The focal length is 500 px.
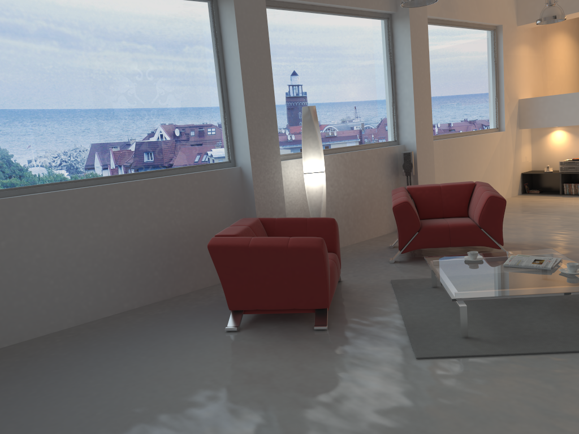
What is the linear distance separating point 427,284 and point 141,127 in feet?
10.1

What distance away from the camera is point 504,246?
5.74 meters

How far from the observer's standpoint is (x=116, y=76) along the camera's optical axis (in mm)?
4650

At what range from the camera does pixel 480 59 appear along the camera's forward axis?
27.6 ft

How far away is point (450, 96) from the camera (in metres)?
7.97

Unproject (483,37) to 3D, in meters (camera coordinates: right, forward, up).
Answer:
(3.26, 8.43, 3.02)

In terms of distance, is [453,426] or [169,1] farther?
[169,1]

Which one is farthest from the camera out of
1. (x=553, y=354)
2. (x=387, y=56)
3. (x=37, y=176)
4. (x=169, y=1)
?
(x=387, y=56)

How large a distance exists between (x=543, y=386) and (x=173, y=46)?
4.29 metres

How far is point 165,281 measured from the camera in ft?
16.3

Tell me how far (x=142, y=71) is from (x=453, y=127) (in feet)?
17.1

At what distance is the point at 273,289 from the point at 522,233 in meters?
3.88

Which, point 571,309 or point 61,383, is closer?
point 61,383

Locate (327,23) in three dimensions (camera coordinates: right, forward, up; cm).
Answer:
(47, 624, 241)

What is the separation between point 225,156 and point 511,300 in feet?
10.3

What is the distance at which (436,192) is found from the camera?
19.4 feet

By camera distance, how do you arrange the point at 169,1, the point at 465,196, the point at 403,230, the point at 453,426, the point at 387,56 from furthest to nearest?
the point at 387,56 > the point at 465,196 > the point at 403,230 > the point at 169,1 > the point at 453,426

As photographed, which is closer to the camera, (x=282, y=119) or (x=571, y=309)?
(x=571, y=309)

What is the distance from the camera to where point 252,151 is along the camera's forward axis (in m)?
5.26

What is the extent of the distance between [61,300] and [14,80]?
6.18 ft

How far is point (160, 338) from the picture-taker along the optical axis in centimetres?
396

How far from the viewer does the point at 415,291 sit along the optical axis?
4.47 m

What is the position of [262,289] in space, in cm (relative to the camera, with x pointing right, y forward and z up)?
(-22, 396, -57)
